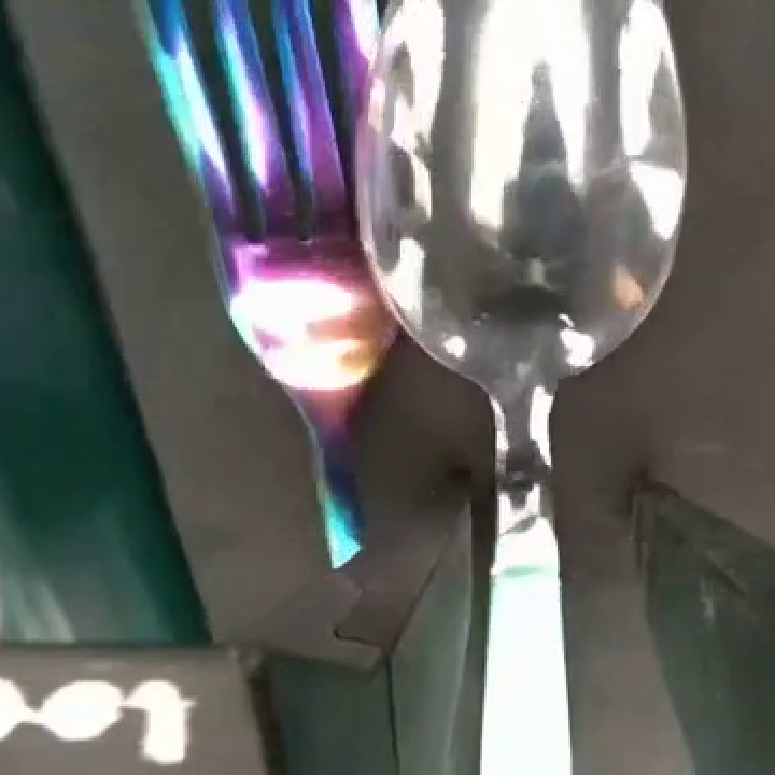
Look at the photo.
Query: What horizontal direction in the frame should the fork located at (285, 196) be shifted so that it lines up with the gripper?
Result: Right.
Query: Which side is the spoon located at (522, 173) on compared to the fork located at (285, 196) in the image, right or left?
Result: Right.
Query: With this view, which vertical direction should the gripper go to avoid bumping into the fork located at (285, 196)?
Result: Down.
